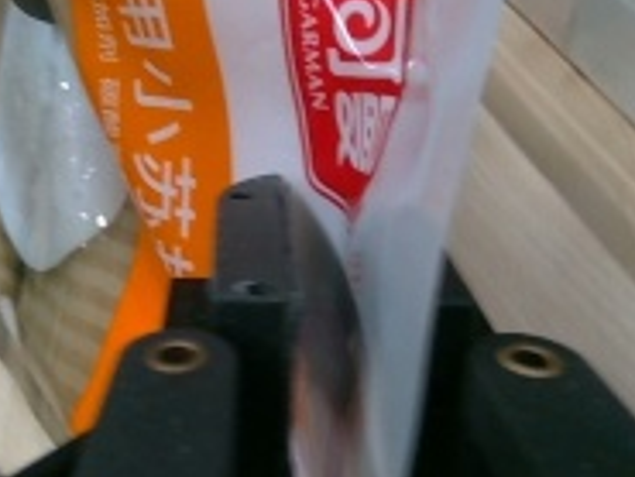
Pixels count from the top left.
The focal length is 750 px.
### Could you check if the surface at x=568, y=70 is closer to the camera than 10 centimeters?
nope

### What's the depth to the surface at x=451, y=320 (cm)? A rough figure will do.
about 8 centimeters

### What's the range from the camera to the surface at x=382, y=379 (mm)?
about 81 millimeters

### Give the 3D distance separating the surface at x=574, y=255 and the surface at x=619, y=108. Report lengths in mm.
about 49 millimeters

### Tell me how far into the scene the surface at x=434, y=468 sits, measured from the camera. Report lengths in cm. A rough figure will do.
about 8 centimeters

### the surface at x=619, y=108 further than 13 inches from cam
nope

